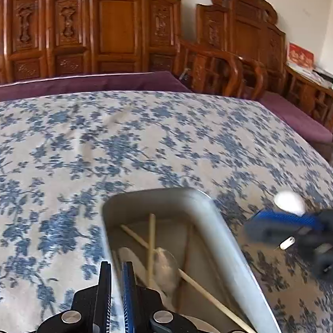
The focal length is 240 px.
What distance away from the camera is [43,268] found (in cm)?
21.1

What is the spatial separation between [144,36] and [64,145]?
40.47 inches

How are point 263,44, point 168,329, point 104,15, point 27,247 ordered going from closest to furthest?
1. point 168,329
2. point 27,247
3. point 104,15
4. point 263,44

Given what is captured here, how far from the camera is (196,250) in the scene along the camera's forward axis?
271mm

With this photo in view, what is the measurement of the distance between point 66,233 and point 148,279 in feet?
0.361

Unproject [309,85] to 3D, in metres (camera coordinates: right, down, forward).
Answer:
(0.931, -0.549, 1.311)

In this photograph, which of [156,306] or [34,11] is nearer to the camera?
[156,306]

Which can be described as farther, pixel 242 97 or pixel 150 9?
pixel 150 9

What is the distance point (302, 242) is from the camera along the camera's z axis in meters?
0.135

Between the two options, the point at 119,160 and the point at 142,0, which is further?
the point at 142,0

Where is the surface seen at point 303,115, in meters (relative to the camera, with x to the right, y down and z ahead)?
(0.799, -0.320, 1.234)

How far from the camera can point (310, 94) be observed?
51.86 inches

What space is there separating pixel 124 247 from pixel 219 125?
412 mm

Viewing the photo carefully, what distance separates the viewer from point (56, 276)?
0.208m

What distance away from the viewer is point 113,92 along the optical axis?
0.632 meters

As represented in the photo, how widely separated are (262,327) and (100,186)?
0.869ft

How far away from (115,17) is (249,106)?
2.736 feet

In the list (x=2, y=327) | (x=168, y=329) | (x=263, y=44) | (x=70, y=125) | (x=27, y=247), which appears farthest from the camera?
(x=263, y=44)

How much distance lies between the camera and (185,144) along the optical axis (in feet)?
1.516

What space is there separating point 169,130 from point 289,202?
0.268 metres

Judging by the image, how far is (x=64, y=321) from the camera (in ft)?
0.209

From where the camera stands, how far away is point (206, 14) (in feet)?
4.053

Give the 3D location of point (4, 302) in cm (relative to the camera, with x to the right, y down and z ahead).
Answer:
(-15.3, 12.8, 16.9)
